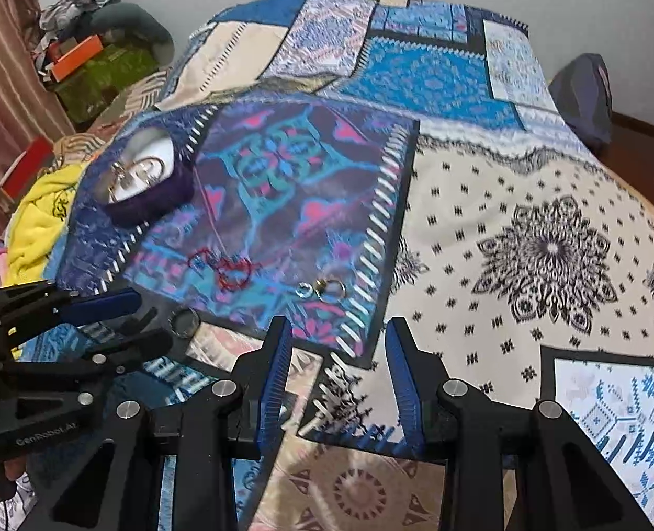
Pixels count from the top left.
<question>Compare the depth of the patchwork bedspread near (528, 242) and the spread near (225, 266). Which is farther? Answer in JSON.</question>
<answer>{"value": "spread"}</answer>
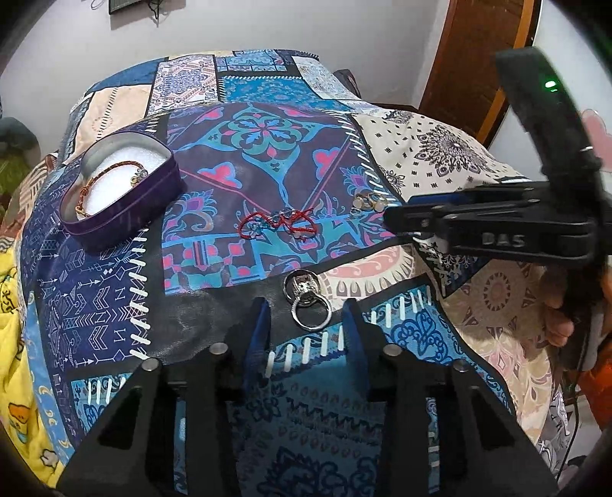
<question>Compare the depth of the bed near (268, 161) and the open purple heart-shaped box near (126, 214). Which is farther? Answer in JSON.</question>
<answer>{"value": "bed"}</answer>
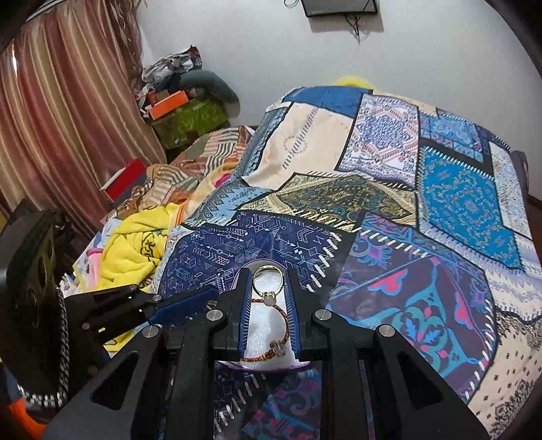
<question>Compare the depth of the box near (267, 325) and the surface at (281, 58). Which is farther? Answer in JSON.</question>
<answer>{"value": "surface at (281, 58)"}</answer>
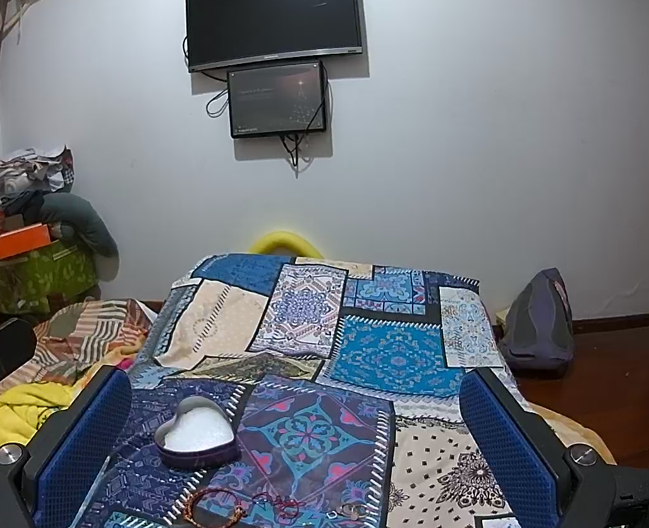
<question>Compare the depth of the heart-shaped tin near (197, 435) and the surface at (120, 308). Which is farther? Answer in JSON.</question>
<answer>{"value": "surface at (120, 308)"}</answer>
